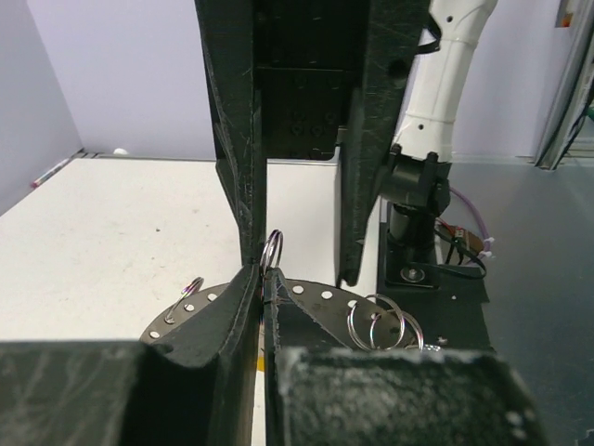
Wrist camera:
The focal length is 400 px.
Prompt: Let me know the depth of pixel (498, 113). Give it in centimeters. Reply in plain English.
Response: It's roughly 76.9 cm from the lens.

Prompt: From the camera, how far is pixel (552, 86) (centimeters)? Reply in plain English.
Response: Approximately 71.8 cm.

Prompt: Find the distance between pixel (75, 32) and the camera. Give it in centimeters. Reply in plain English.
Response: The depth is 82.5 cm.

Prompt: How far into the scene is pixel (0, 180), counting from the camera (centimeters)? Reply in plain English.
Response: Roughly 77.7 cm from the viewpoint.

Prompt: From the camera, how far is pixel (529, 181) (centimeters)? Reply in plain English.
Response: Maybe 73.6 cm.

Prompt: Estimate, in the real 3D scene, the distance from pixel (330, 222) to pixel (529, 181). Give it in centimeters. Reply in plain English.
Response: The distance is about 37.4 cm.

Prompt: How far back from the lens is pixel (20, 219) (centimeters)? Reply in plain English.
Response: About 72.1 cm from the camera.

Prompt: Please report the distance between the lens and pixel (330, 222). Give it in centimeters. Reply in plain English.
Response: Close to 66.7 cm.

